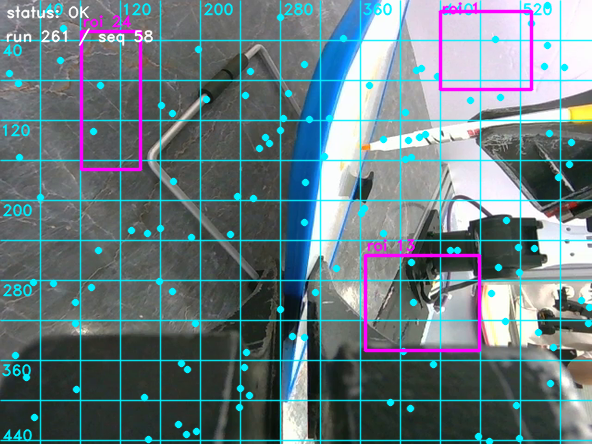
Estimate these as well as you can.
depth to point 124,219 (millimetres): 178
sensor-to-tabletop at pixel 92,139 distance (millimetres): 169
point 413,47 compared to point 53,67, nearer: point 53,67
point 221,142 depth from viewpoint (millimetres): 239
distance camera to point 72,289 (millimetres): 155
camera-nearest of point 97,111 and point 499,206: point 97,111
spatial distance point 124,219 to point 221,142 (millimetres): 87
